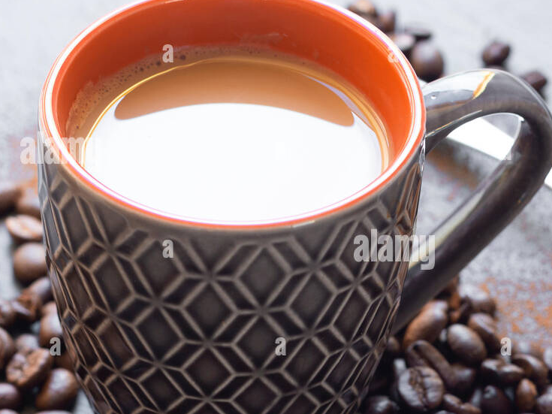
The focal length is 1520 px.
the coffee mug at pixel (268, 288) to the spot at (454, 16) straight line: 21.4 cm
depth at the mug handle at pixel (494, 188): 34.0 cm
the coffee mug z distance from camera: 28.7 cm
